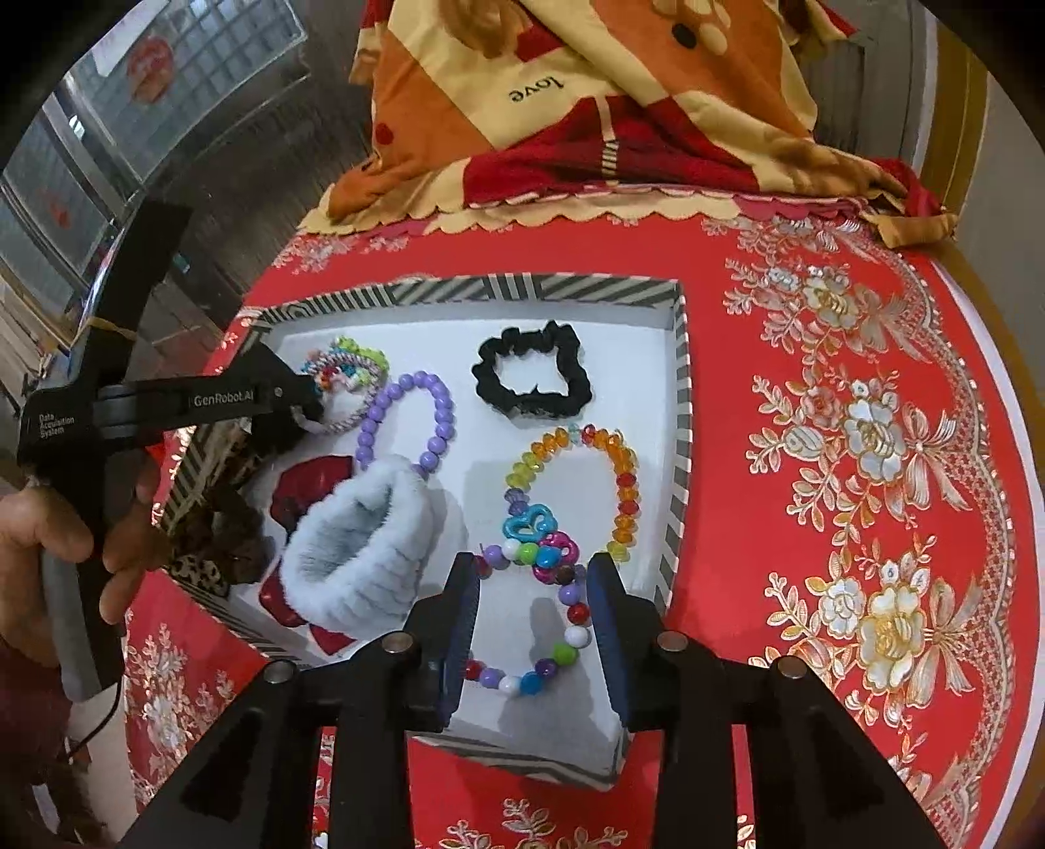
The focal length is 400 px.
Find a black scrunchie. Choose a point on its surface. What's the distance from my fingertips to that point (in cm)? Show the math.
Where the fingertips would meet: at (530, 574), depth ≈ 12.9 cm
Black scrunchie: at (513, 343), depth ≈ 22.2 cm
Forward = object depth − fingertip depth = 22.2 − 12.9 = 9.3 cm
Right of the fingertips ≈ -0.9 cm
Down from the fingertips ≈ -10.5 cm
Total distance = √(forward² + right² + down²) = √(9.3² + (-0.9)² + (-10.5)²) = 14.1 cm
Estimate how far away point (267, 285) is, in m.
0.360
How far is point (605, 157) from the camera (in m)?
0.280
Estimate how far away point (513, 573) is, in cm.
17.8
